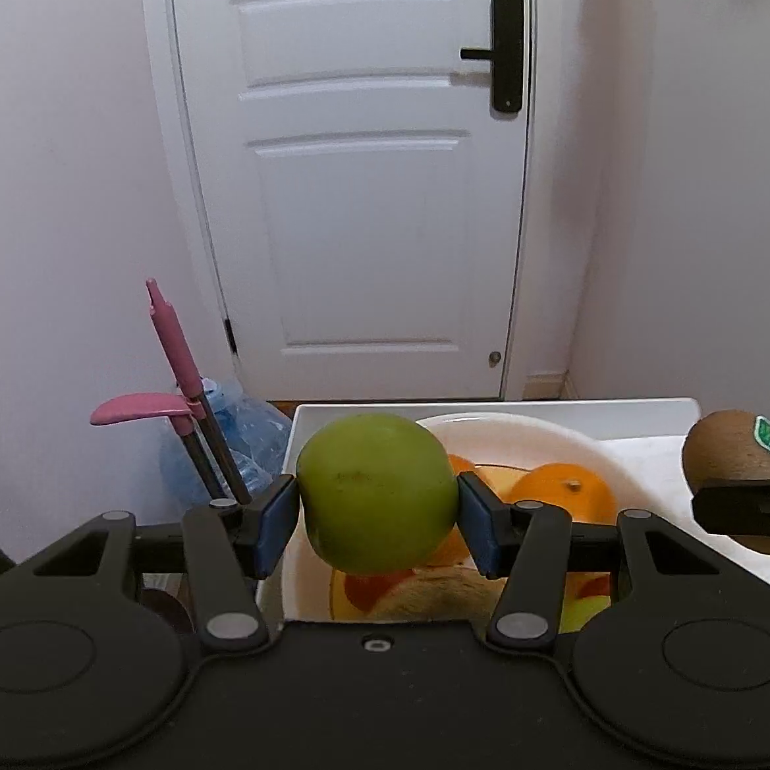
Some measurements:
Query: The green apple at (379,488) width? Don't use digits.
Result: forty-five millimetres
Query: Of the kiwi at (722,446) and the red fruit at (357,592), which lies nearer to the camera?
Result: the kiwi
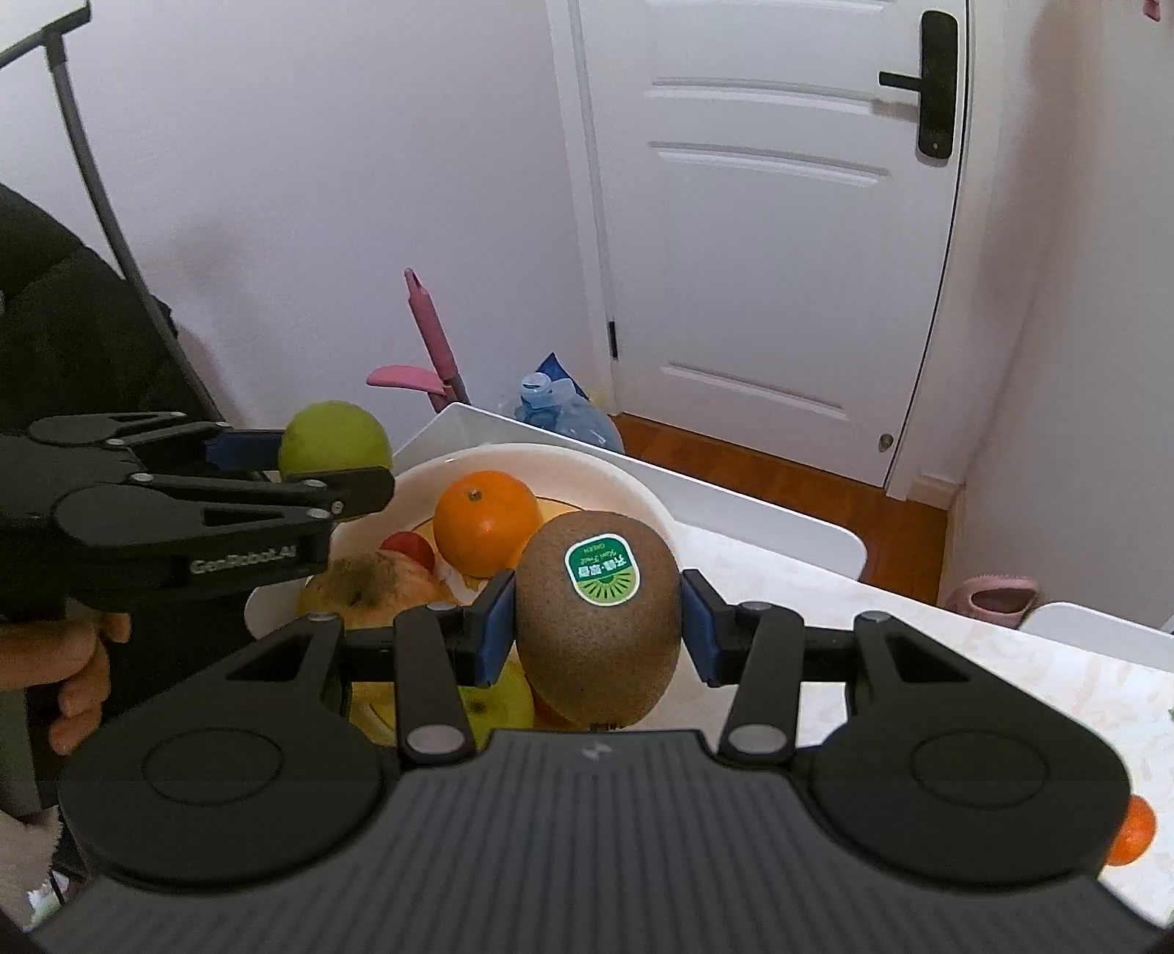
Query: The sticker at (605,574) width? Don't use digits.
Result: sixteen millimetres
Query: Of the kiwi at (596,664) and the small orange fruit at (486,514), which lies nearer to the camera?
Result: the kiwi
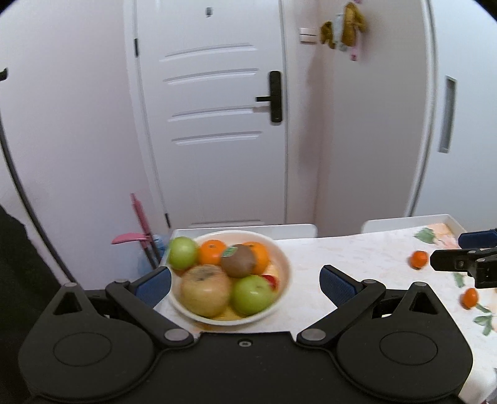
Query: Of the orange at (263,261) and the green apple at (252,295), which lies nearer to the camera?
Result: the green apple
